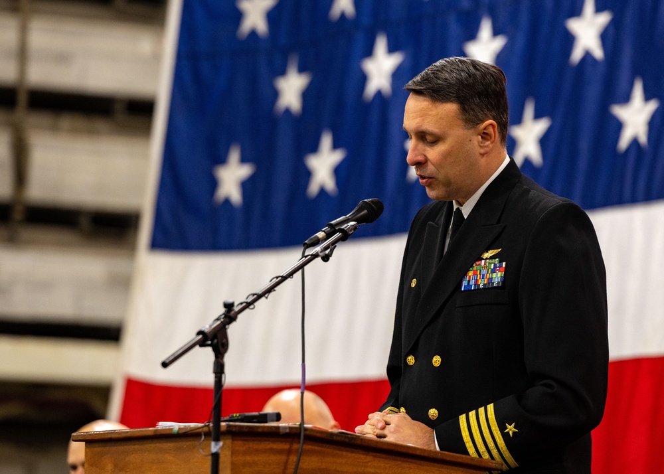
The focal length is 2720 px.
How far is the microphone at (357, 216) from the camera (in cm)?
455.2
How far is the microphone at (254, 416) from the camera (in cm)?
425.7
